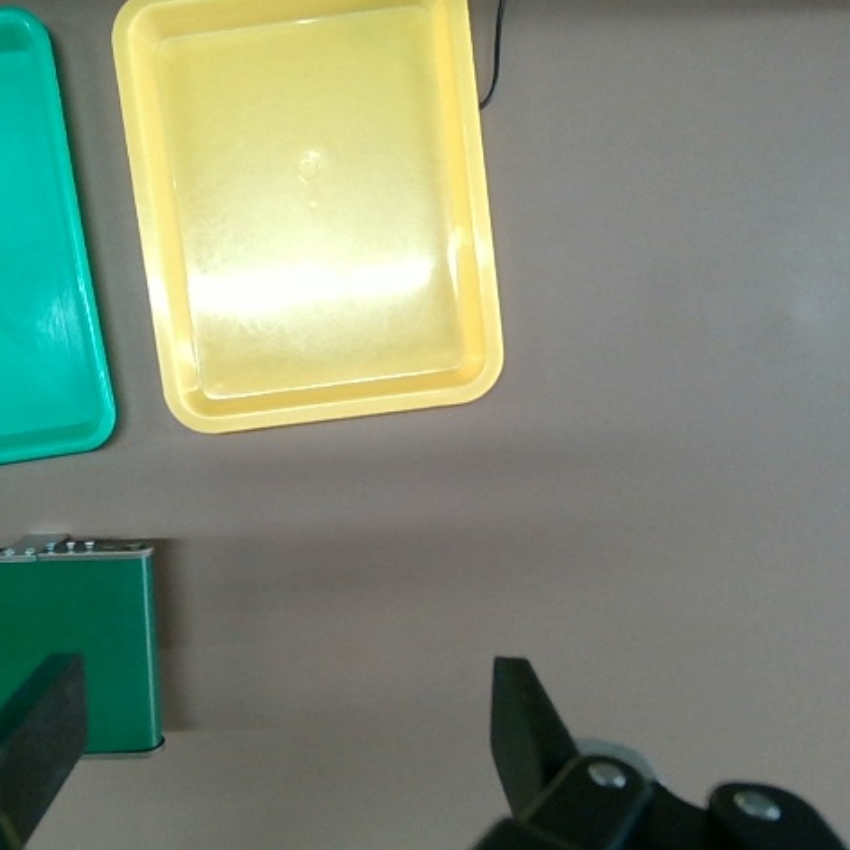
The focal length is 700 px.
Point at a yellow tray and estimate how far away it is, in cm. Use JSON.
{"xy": [302, 121], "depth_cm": 54.1}
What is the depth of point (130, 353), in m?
0.558
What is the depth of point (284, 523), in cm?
57.2
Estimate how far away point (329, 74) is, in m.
0.537
